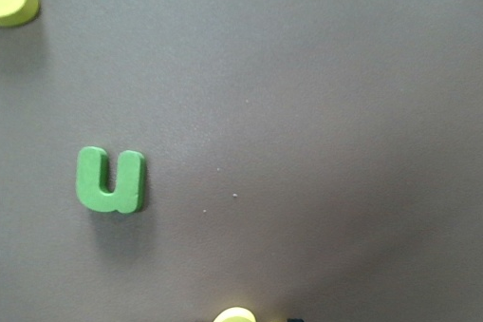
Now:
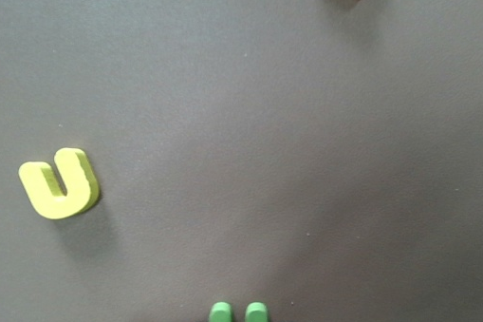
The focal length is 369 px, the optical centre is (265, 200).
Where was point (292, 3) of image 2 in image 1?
out of view
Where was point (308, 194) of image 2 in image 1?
[255, 60]
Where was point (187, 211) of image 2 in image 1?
[128, 49]
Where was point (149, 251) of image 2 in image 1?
[80, 82]
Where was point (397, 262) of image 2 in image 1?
[330, 149]
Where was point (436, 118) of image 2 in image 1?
[394, 14]
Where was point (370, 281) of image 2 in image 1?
[300, 162]
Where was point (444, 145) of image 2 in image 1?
[396, 43]
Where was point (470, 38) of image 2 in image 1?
out of view
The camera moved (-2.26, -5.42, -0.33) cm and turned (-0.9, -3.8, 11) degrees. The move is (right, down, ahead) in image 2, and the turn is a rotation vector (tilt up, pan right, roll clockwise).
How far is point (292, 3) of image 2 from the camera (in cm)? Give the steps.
Same point in image 1: out of view, so can't triangulate
Depth by eye ~ 14.1 cm
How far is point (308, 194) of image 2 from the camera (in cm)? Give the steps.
Same point in image 1: (255, 60)
Lens distortion: small
With the camera's turn undone = (255, 60) rotated by (0.9, 3.8, -11) degrees = (252, 56)
Shift in y = 56 - 194 = -138 px
Pixels from centre = 56 - 200 = -144 px
Depth = (focal length * move down - pixels from centre * move ahead) / shift = (369 * (-5.42) - (-144) * (-0.33)) / (-138) = (-1999.98 - 47.52) / (-138) = -2047.5 / (-138) = 14.8 cm
